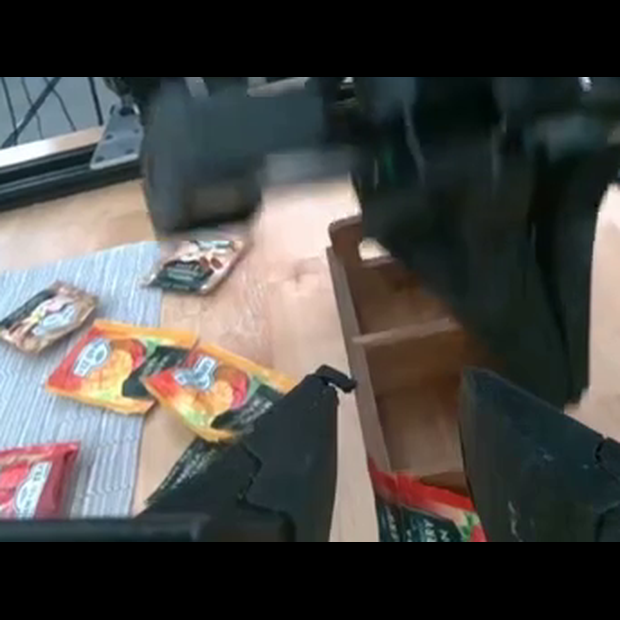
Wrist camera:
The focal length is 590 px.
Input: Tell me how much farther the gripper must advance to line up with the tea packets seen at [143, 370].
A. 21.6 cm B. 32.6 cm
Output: A
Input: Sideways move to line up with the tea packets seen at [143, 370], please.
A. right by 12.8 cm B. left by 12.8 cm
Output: B
